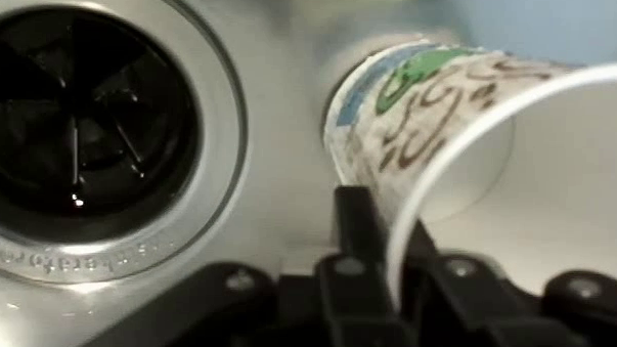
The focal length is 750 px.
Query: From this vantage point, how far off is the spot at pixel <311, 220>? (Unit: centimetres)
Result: Approximately 27.1 centimetres.
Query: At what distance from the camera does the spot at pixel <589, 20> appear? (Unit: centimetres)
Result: Approximately 25.3 centimetres.
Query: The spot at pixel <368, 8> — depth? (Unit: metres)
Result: Approximately 0.238 metres.
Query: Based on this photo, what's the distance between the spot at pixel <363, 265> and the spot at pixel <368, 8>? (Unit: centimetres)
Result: Approximately 12.7 centimetres.
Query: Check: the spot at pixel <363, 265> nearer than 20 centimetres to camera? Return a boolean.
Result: True
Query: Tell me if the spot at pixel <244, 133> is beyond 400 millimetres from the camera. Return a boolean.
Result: False
